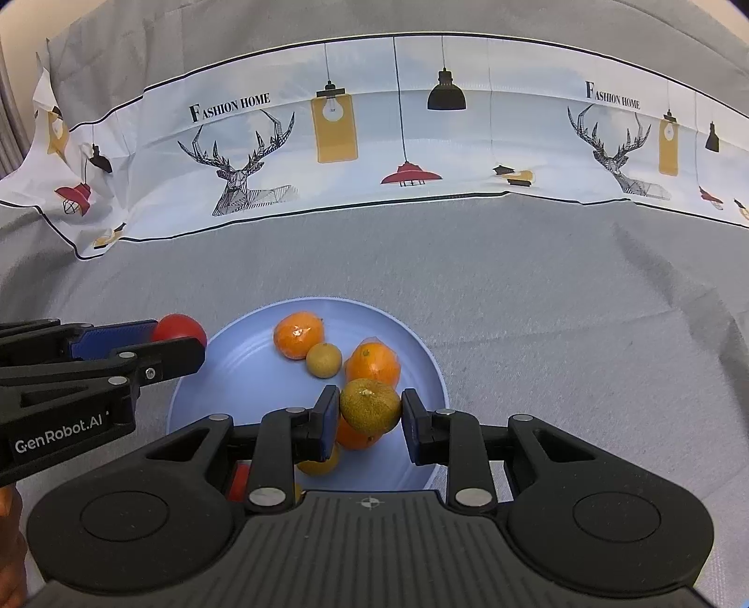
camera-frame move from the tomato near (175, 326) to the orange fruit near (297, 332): 0.045 m to the right, 0.007 m down and 0.099 m forward
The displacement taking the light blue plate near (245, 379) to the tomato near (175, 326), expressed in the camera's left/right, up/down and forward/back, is 0.001 m to the left, 0.045 m up and 0.101 m back.
